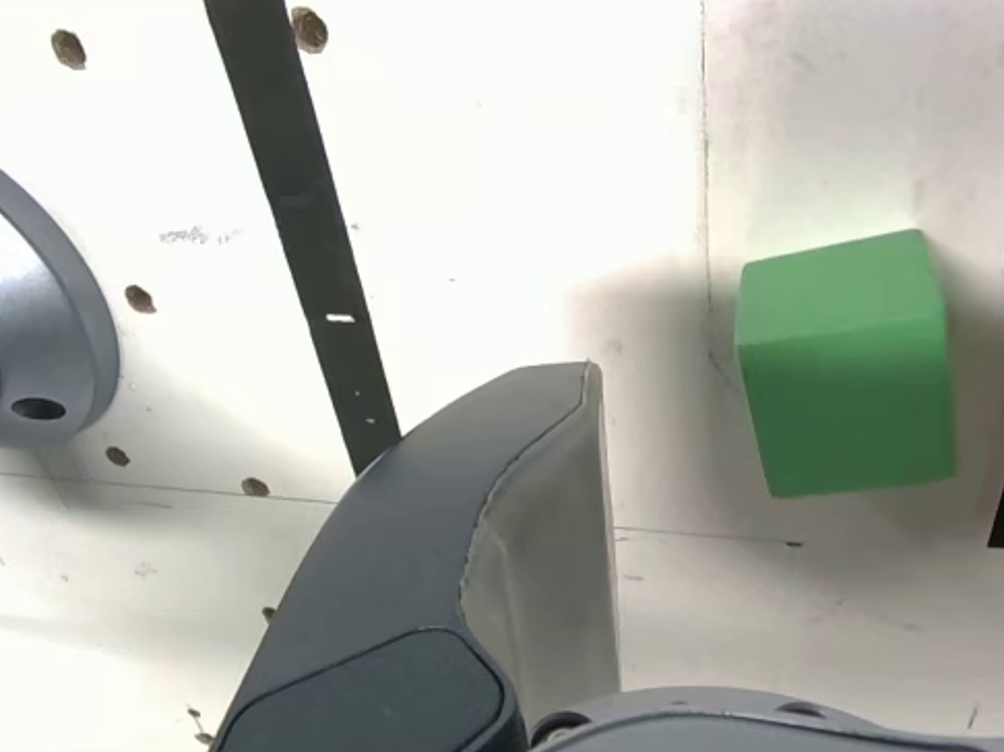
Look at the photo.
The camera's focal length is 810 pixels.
Input: If a reach ended at the strip instead of the green cube located at (845, 362), which way must the arm go to fix it, left or right?
Output: right
Input: If a divider were set up midway between the green cube located at (845, 362) and the strip, which compartment would the strip end up in, from the camera's view: right or left?
Output: left
Input: Turn the image a quarter turn anticlockwise: which of the green cube located at (845, 362) or the strip is then nearer the right-hand edge?
Output: the green cube
